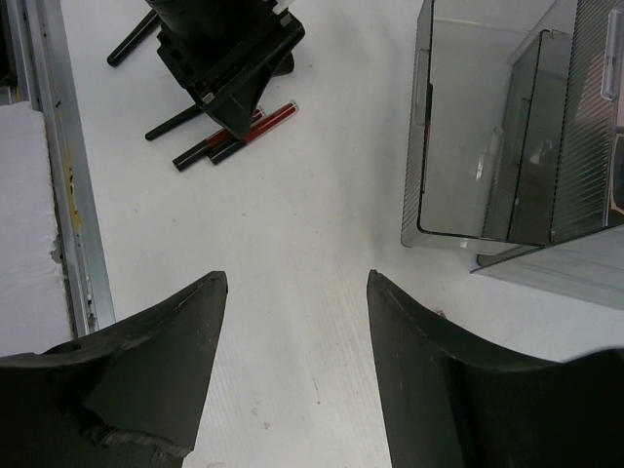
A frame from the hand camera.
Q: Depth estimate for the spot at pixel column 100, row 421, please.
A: approx. 0.063 m
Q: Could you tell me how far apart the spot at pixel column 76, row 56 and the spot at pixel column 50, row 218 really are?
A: approx. 0.181 m
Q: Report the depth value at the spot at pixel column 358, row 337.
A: approx. 0.348 m
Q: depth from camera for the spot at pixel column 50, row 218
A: approx. 0.356 m
